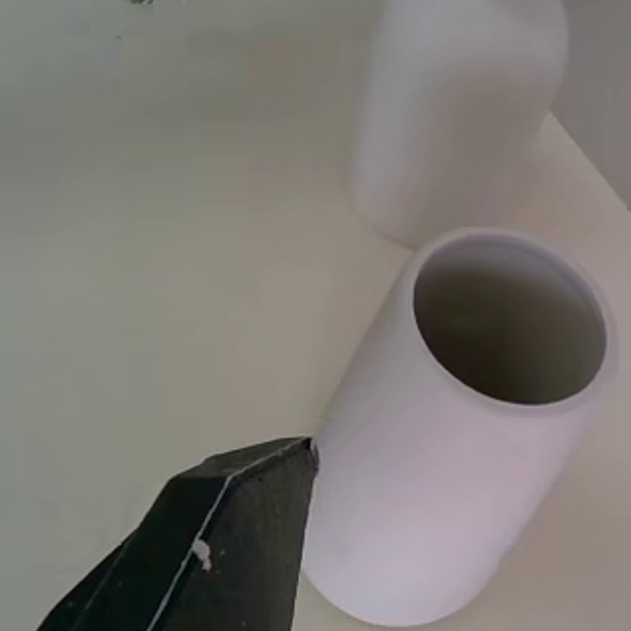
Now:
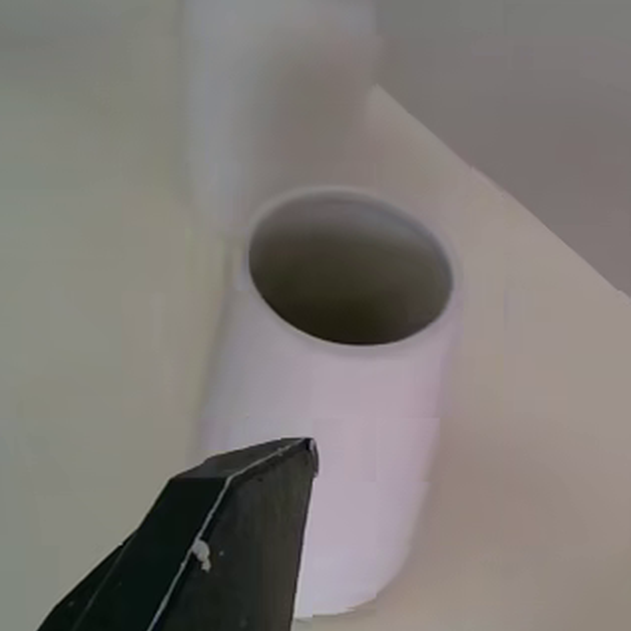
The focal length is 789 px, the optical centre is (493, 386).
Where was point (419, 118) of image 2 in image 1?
[576, 146]
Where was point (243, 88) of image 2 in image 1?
[424, 100]
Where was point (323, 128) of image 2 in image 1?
[490, 150]
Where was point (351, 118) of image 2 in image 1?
[518, 144]
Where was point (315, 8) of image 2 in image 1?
[512, 37]
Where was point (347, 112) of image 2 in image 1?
[516, 138]
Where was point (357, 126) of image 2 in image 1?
[521, 151]
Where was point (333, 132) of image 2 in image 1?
[498, 154]
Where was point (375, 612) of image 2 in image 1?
out of view
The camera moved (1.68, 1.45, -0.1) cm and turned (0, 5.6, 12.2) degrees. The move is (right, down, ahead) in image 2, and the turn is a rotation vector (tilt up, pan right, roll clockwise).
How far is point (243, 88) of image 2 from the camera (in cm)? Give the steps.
In image 1: (424, 100)
Lens distortion: small
Without the rotation = (424, 100) rotated by (0, -5.6, -12.2) degrees = (286, 125)
Disparity in x = 286 - 243 = 43 px
Pixels from centre = 286 - 493 = -207 px
Depth = (focal length × move right - pixels from centre × move ahead) / disparity = (789 × 1.68 - (-207) × (-0.1)) / 43 = (1325.52 - 20.7) / 43 = 1304.82 / 43 = 30.3 cm
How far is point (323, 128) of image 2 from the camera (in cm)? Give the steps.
In image 1: (490, 150)
Lens distortion: small
Without the rotation = (490, 150) rotated by (0, -5.6, -12.2) degrees = (363, 162)
Disparity in x = 363 - 323 = 40 px
Pixels from centre = 363 - 493 = -130 px
Depth = (focal length × move right - pixels from centre × move ahead) / disparity = (789 × 1.68 - (-130) × (-0.1)) / 40 = (1325.52 - 13) / 40 = 1312.52 / 40 = 32.8 cm
